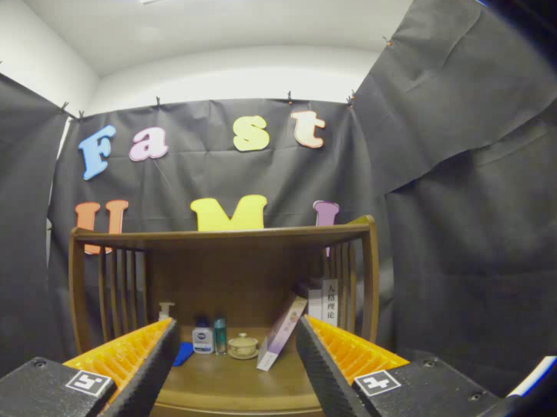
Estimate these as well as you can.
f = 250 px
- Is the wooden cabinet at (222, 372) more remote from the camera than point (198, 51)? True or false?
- false
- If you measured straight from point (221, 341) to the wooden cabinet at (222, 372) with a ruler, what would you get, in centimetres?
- 14.3cm
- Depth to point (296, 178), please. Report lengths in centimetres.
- 121.9cm
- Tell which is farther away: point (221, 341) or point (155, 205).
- point (155, 205)
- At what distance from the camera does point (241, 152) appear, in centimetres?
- 122.6cm
